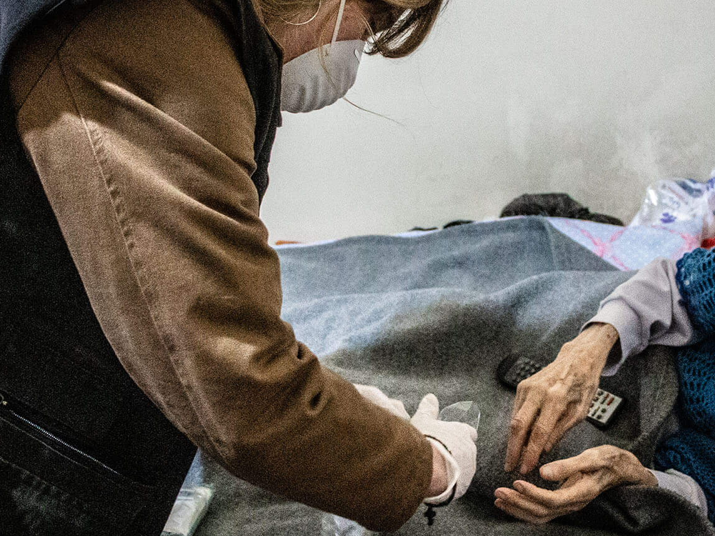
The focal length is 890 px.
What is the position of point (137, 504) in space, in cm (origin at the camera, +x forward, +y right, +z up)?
(97, -23, -25)

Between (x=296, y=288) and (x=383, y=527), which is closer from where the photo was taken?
(x=383, y=527)

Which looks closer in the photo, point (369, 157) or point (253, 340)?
point (253, 340)

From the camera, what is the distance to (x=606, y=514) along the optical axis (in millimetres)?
1360

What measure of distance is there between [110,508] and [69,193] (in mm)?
371

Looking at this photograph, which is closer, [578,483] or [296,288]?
[578,483]

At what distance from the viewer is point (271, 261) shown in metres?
0.82

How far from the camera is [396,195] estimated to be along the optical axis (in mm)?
2568

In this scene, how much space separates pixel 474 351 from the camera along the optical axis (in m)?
1.62

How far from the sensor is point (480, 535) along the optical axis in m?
1.37

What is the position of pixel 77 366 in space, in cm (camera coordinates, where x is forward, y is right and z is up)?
(89, -26, -9)

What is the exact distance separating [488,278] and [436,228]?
0.54m

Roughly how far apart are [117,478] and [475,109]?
5.55 feet

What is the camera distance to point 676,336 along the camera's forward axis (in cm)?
153

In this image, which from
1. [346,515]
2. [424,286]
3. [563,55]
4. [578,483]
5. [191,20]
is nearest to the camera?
[191,20]

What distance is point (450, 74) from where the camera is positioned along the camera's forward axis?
2373 millimetres

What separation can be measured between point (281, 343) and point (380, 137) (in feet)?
5.72

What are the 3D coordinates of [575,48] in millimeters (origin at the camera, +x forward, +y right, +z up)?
(2283, 574, 579)

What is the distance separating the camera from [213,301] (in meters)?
0.75

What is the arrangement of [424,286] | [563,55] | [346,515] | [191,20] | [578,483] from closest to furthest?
[191,20] < [346,515] < [578,483] < [424,286] < [563,55]

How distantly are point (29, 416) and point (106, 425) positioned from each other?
2.8 inches

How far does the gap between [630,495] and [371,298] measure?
639 millimetres

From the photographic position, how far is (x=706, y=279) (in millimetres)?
1499
